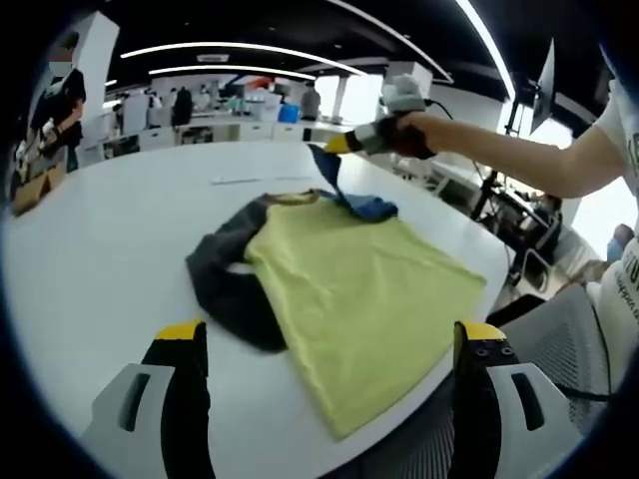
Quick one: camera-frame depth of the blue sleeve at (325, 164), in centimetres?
37.3

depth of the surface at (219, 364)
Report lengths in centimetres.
15.7

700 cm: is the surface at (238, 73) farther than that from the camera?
no

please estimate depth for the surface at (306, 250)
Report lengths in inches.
12.6

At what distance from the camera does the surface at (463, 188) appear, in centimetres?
224.9

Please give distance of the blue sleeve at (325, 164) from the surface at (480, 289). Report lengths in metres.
0.374

